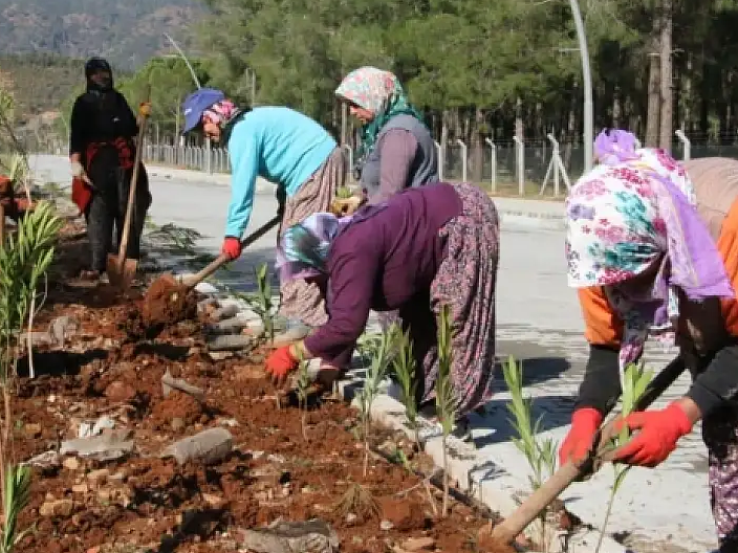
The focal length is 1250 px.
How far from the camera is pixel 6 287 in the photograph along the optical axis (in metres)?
4.75

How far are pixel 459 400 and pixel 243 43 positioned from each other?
5684 centimetres

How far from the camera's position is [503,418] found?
580 centimetres

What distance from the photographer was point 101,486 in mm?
4192

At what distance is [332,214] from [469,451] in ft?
3.69

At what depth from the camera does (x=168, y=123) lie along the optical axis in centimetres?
7676

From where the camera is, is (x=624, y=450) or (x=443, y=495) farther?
(x=443, y=495)

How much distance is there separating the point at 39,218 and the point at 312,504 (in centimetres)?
191

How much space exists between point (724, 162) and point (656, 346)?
528cm

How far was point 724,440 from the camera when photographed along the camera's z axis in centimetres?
340

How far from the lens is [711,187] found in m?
3.06

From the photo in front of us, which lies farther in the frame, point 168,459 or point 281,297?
point 281,297

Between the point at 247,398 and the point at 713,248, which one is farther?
the point at 247,398

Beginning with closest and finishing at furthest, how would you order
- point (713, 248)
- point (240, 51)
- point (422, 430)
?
point (713, 248) → point (422, 430) → point (240, 51)

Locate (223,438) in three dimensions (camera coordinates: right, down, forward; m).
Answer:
(-0.53, 0.59, 4.55)

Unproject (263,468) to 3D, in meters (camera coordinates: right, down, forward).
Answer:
(-0.38, 0.70, 4.53)

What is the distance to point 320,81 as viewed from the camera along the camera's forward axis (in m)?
46.2

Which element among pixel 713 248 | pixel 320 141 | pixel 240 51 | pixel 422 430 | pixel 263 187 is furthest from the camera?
pixel 240 51

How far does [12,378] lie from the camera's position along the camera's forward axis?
5.28 meters

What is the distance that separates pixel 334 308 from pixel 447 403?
0.58 m

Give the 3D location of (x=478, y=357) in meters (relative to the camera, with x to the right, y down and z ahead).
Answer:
(0.45, 0.33, 5.15)

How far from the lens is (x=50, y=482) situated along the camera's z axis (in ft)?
13.8

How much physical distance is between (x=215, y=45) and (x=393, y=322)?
58.7 metres
